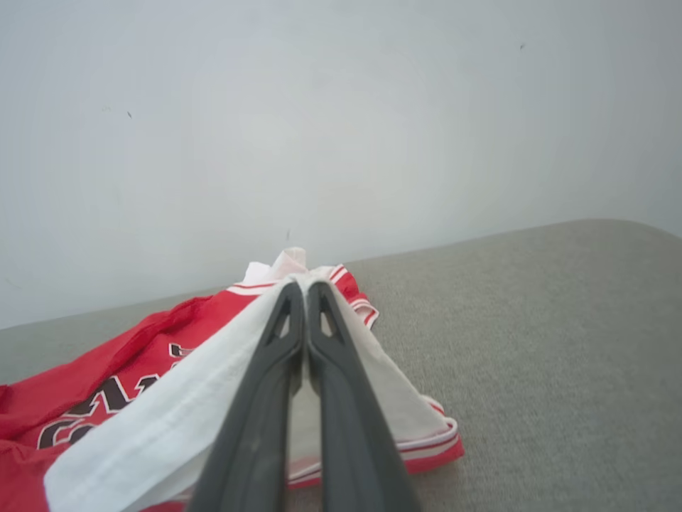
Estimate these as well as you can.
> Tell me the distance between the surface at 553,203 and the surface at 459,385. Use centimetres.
44.6 centimetres
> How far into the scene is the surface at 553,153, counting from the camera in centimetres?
52.9 centimetres
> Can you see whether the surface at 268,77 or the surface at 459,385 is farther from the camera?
The surface at 268,77
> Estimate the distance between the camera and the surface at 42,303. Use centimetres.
64.1 centimetres
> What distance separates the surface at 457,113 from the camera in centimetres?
51.0 centimetres
